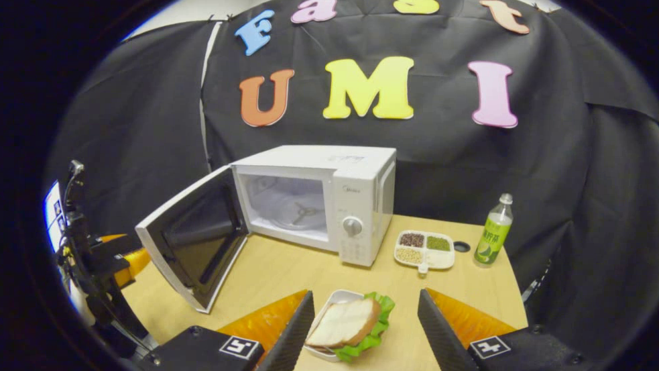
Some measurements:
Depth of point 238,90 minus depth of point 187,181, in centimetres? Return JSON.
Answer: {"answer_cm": 14.3}
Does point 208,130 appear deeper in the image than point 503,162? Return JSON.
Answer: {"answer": true}
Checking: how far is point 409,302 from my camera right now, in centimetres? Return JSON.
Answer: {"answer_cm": 33.7}
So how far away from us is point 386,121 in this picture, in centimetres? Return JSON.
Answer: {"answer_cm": 74.8}
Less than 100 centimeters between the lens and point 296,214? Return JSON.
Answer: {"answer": true}
